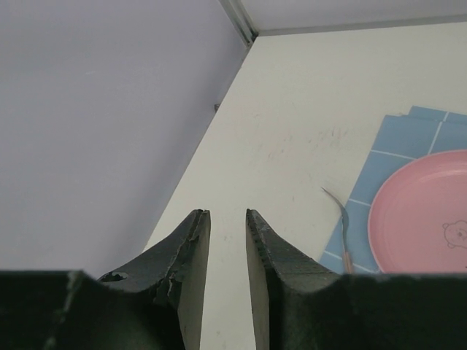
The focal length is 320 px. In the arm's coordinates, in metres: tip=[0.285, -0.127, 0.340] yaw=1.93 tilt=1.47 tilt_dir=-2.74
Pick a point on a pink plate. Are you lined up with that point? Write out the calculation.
Pink plate: at (452, 222)
Spot straight below the gripper: (340, 320)
Error right in the picture ~ 0.150 m
Error up in the picture ~ 0.093 m
Picture right, in the arm's axes = (cos(yaw), sin(yaw)) = (cos(1.93), sin(1.93)) = (-0.352, 0.936)
Picture up, in the arm's axes = (-sin(yaw), cos(yaw)) = (-0.936, -0.352)
Move = error right * picture right + error up * picture up = 0.150 * (-0.352, 0.936) + 0.093 * (-0.936, -0.352) = (-0.140, 0.108) m
New position = tip + move = (0.285, -0.127) + (-0.140, 0.108) = (0.145, -0.019) m
Length of the move = sqrt((-0.140)**2 + 0.108**2) = 0.177 m
Lined up (within 0.02 m)? 0.177 >= 0.02, so no
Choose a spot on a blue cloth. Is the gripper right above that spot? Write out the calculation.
Blue cloth: at (419, 134)
Spot straight below the gripper: (340, 320)
Error right in the picture ~ 0.156 m
Error up in the picture ~ 0.230 m
Picture right, in the arm's axes = (cos(yaw), sin(yaw)) = (cos(1.93), sin(1.93)) = (-0.352, 0.936)
Picture up, in the arm's axes = (-sin(yaw), cos(yaw)) = (-0.936, -0.352)
Move = error right * picture right + error up * picture up = 0.156 * (-0.352, 0.936) + 0.230 * (-0.936, -0.352) = (-0.270, 0.065) m
New position = tip + move = (0.285, -0.127) + (-0.270, 0.065) = (0.015, -0.062) m
Length of the move = sqrt((-0.270)**2 + 0.065**2) = 0.278 m
Lined up (within 0.02 m)? 0.278 >= 0.02, so no
